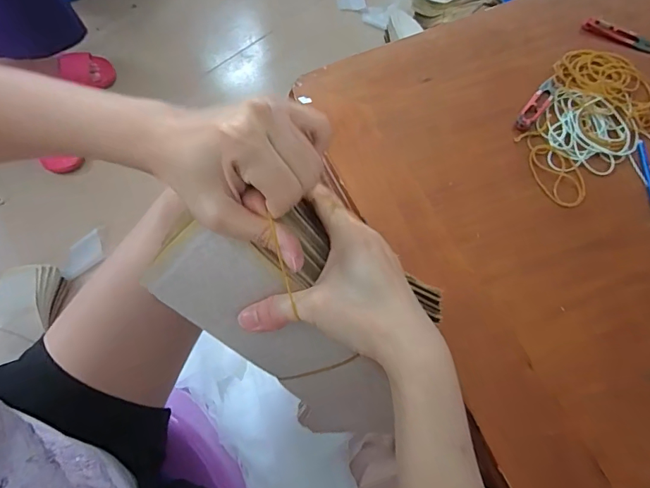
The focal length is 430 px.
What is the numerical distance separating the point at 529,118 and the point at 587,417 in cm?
33.6

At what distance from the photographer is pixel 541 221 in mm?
482

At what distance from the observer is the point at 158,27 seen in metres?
1.210

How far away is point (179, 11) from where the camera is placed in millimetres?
1229

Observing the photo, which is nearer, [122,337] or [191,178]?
[191,178]

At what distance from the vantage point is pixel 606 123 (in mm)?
528

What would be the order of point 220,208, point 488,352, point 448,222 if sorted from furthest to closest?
point 448,222 → point 488,352 → point 220,208

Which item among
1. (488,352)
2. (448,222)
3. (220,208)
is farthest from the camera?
(448,222)

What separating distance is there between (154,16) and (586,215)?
1227 mm

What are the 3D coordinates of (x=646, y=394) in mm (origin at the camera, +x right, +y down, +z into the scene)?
(295, 138, 410)

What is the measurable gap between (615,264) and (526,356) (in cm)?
14.5

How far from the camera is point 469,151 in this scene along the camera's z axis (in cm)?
51.6

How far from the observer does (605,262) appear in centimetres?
46.3

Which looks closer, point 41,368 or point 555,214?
point 41,368

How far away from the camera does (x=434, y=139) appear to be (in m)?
0.520

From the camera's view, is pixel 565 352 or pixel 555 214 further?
pixel 555 214

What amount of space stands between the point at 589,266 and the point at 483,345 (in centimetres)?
14.8

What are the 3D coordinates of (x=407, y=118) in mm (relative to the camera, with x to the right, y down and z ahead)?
(102, -155, 532)

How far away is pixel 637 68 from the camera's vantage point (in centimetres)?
56.5

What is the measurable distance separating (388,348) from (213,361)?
1.768ft

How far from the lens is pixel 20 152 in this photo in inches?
11.23

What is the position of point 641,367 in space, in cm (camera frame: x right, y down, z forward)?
(29.9, 11.6, 41.9)

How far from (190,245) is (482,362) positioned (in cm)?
30.5
